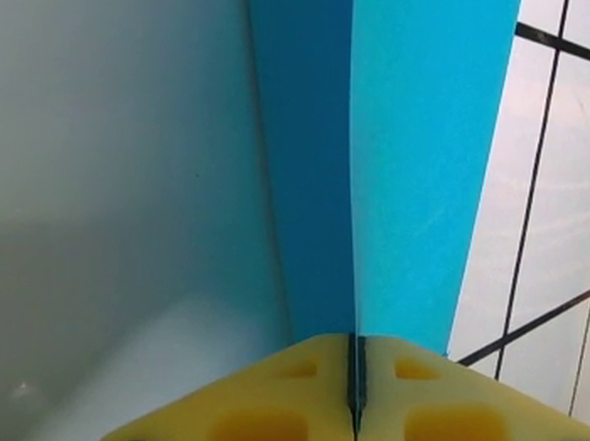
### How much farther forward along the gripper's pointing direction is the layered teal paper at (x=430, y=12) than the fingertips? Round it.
2 inches.

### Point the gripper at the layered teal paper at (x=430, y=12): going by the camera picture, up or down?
Up.

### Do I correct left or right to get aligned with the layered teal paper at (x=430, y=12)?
Right.

